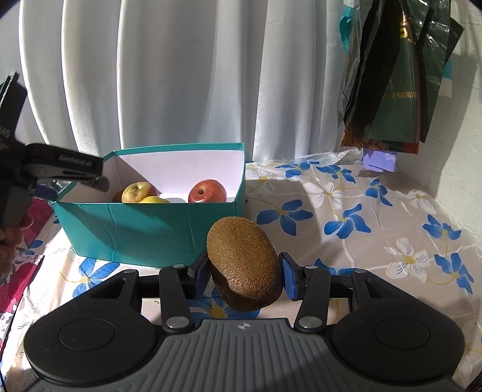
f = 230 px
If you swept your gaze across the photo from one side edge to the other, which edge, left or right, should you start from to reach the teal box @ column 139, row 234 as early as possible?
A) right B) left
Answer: B) left
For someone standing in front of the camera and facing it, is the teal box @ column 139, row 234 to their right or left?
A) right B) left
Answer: A) right
